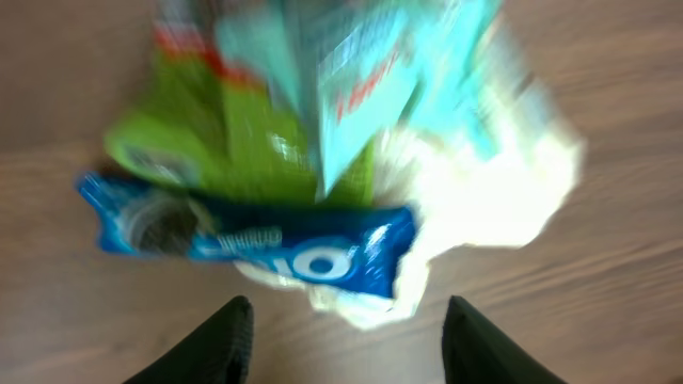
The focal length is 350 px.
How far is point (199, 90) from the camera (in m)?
0.161
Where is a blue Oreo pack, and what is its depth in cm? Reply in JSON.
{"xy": [337, 249], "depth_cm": 16.9}
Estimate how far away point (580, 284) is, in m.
0.284
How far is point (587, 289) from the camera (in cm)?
28.7
